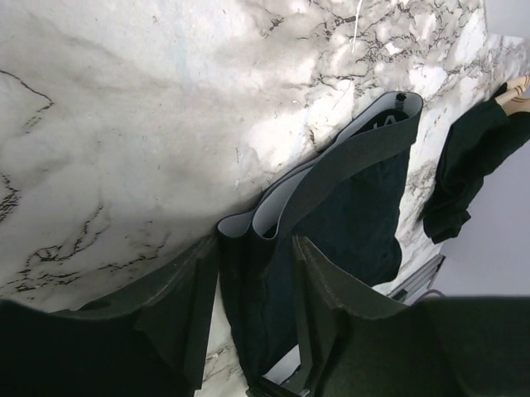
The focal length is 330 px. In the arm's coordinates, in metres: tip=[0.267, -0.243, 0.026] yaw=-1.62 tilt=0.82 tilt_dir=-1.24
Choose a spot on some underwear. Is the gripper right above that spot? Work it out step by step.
Underwear: at (358, 217)
Where the gripper would land: (251, 242)
Offset right in the picture ≈ 0.109 m
Offset up in the picture ≈ -0.046 m (measured in the arm's xy plane; from this camera angle, the point appears above the landing spot)
Picture right, in the arm's axes = (cos(yaw), sin(yaw)) = (cos(-1.62), sin(-1.62)) = (-0.049, -0.999)
Picture up, in the arm's axes = (-sin(yaw), cos(yaw)) = (0.999, -0.049)
Move = offset right · picture right + offset up · picture up = 0.109 · (-0.049, -0.999) + (-0.046) · (0.999, -0.049) = (-0.051, -0.107) m
Goal = tip + move = (0.267, -0.243) + (-0.051, -0.107) = (0.216, -0.350) m
Distance to move = √((-0.051)² + (-0.107)²) = 0.119 m
Lined up (within 0.02 m)? 0.119 ≥ 0.02, so no
